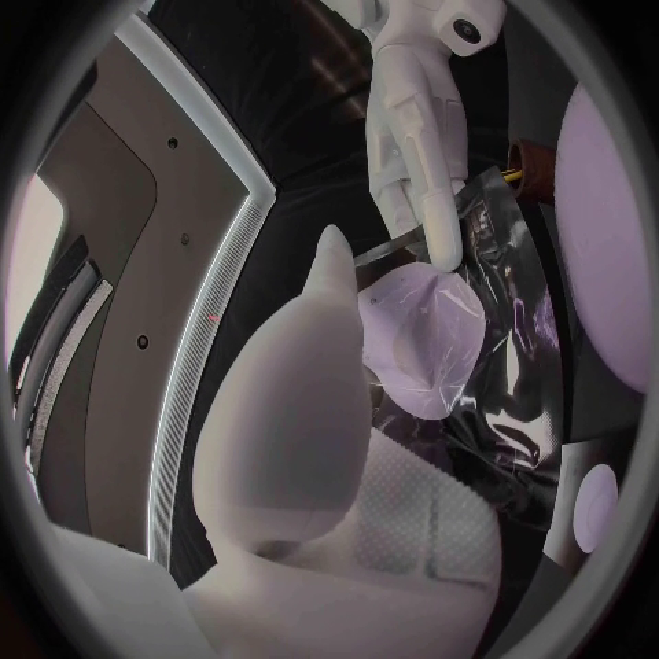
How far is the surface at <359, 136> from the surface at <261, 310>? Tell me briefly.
Best guess: 101.3 cm.
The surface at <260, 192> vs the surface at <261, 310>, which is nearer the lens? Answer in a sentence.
The surface at <261, 310> is the nearer one.
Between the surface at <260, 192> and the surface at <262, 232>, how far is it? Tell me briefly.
26.8 cm or so.
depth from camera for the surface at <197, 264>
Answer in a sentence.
I'd say 101.7 cm.
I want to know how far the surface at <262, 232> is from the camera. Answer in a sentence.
I'd say 131.1 cm.
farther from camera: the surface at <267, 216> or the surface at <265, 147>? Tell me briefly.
Farther: the surface at <267, 216>
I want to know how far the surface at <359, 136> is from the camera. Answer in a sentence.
It's about 87.7 cm away.
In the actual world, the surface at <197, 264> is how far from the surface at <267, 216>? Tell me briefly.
Somewhere around 62.8 cm.
